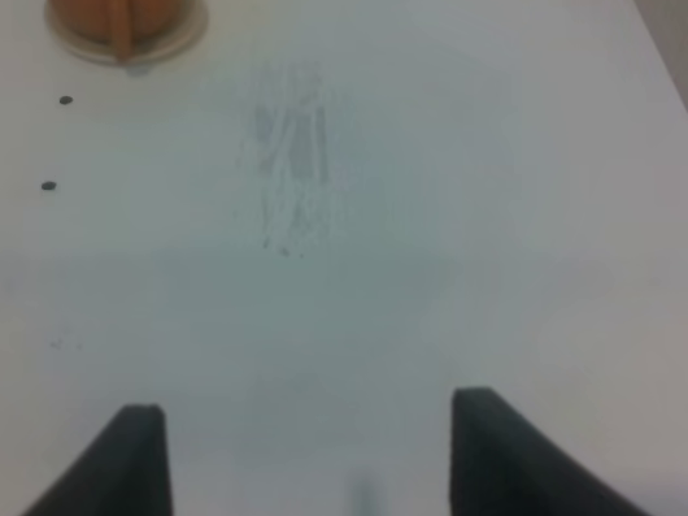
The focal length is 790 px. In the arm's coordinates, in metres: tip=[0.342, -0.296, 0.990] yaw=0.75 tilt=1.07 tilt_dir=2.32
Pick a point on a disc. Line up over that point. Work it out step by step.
Disc: pixel (191, 25)
Spot straight below the gripper: below the picture
Gap right in the picture ≈ -0.045 m
Gap up in the picture ≈ 0.386 m
Picture right, in the arm's axes = (cos(yaw), sin(yaw)) = (cos(0.75), sin(0.75)) = (0.732, 0.682)
Picture up, in the arm's axes = (-sin(yaw), cos(yaw)) = (-0.682, 0.732)
Move = gap right × picture right + gap up × picture up = -0.045 × (0.732, 0.682) + 0.386 × (-0.682, 0.732) = (-0.296, 0.252) m
Goal = tip + move = (0.342, -0.296) + (-0.296, 0.252) = (0.046, -0.044) m
Distance to move = √((-0.296)² + 0.252²) = 0.389 m
Lined up before moving (within 0.02 m)? 0.389 ≥ 0.02, so no
